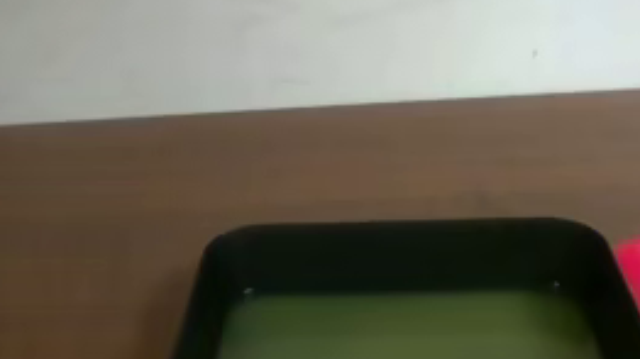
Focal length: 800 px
Query: From the viewpoint of this shot, is the spot at pixel [235, 348] under 0.15 m away? Write 1 for yes and 0 for no.
Result: 0
Query: Guess how far the spot at pixel [560, 262] is from the lens. No need to be exact.
Result: around 0.39 m
Query: Give the depth of the spot at pixel [404, 189] relative to the camera. No need to be exact.
Result: around 0.50 m
Query: The spot at pixel [563, 233] — depth? No need to be exact.
Result: around 0.38 m
Query: How much farther from the viewer is the spot at pixel [91, 133] than the spot at pixel [465, 279]? No need to be exact.
Result: around 0.22 m
